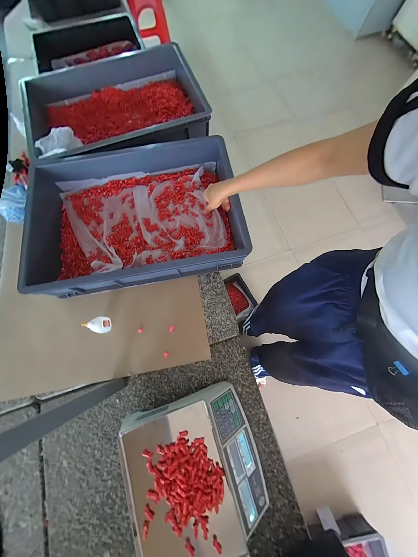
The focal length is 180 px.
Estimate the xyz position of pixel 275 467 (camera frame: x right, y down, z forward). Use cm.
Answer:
(17.6, 50.1, 48.7)

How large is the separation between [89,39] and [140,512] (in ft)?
5.988

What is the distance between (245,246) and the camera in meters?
0.486

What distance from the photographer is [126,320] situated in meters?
0.563

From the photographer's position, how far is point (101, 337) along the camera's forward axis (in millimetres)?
556

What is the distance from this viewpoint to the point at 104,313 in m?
0.567

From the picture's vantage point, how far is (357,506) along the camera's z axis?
109.0 cm

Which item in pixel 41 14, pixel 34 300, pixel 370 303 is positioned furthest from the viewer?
pixel 41 14

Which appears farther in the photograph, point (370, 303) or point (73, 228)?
point (73, 228)

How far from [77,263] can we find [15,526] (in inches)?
26.68

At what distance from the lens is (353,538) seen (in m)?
1.022

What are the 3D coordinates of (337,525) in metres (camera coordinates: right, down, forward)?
(0.740, 1.420, 1.053)

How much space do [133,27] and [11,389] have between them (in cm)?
159.2

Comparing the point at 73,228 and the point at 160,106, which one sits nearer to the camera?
the point at 73,228

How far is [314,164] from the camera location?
0.332m

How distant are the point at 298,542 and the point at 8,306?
3.372 ft

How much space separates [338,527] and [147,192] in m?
2.019

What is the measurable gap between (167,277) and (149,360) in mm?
245

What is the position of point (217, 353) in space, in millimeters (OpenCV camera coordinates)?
(26, 227, 556)

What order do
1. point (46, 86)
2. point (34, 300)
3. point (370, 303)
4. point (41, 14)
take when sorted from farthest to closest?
point (41, 14) → point (46, 86) → point (34, 300) → point (370, 303)

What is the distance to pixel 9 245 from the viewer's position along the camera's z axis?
612mm

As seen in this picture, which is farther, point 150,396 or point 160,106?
point 160,106

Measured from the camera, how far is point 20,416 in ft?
1.709
